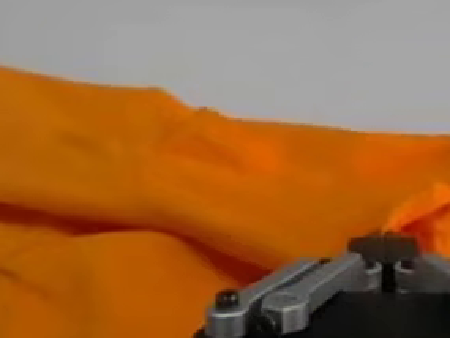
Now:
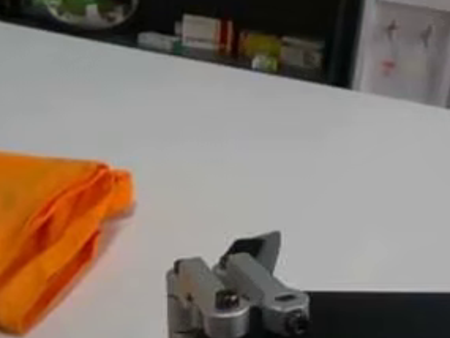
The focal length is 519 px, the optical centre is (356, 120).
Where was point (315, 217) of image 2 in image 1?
[272, 62]
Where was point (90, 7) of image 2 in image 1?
out of view
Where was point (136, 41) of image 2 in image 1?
out of view
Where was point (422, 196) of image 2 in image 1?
[390, 47]
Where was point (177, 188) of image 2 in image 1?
[139, 30]
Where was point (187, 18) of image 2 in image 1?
out of view
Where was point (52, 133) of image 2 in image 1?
out of view
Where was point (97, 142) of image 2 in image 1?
out of view
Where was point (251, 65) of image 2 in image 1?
out of view
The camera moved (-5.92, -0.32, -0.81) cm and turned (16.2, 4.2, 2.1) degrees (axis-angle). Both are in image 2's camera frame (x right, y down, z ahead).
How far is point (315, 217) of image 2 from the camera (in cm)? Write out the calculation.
Same point in image 1: (272, 62)
Lens distortion: small
Without the rotation = (272, 62) rotated by (-16.2, -4.2, -2.1) degrees = (232, 214)
Shift in x = 232 − 315 = -83 px
Pixels from centre = 232 − 356 = -124 px
Depth = (focal length × move right − pixels from centre × move ahead) ÷ shift = (519 × (-5.92) − (-124) × (-0.81)) ÷ (-83) = (-3072.48 − 100.44) ÷ (-83) = -3172.92 ÷ (-83) = 38.2 cm
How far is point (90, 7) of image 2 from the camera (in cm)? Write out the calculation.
Same point in image 1: out of view, so can't triangulate
Depth ≈ 175.8 cm
